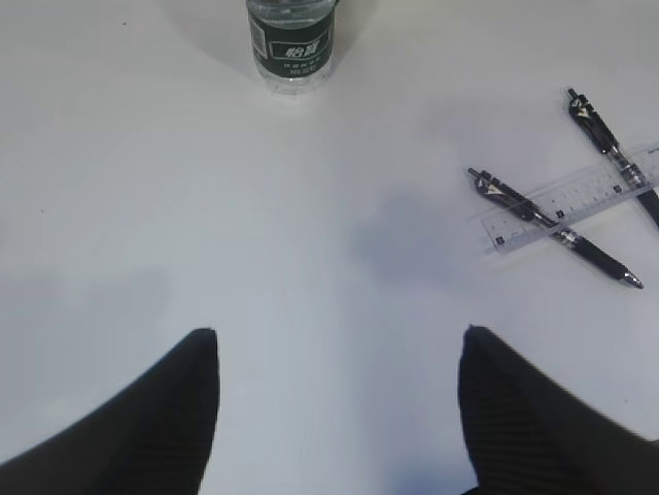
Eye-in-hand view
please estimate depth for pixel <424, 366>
The range from the camera to pixel <424, 366> is 34.3 cm.
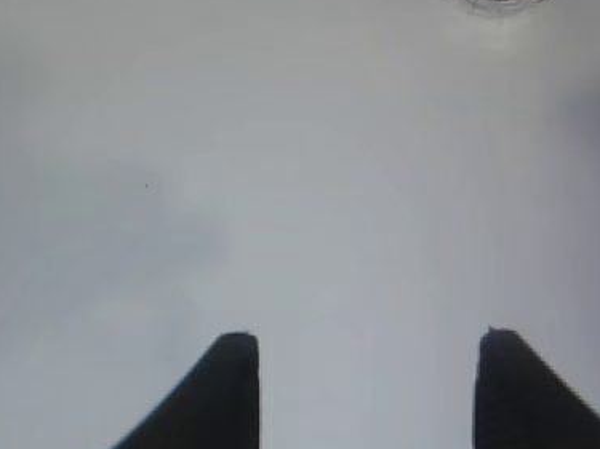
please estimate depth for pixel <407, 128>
The range from the camera to pixel <407, 128> is 38.6 cm.
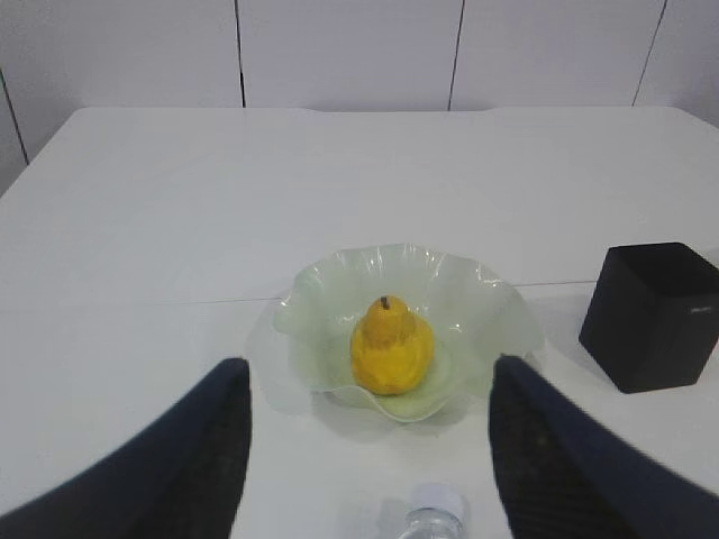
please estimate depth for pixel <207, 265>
The range from the camera to pixel <207, 265> is 60.6 cm.
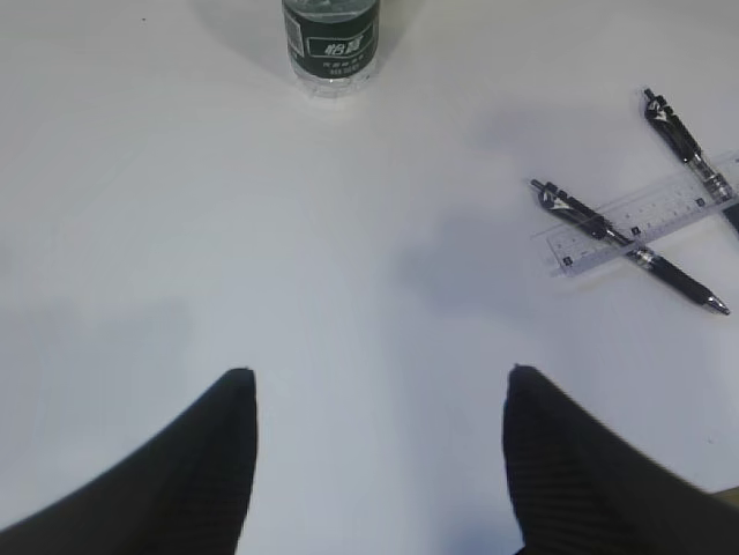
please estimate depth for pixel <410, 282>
The range from the camera to pixel <410, 282> is 36.3 cm.
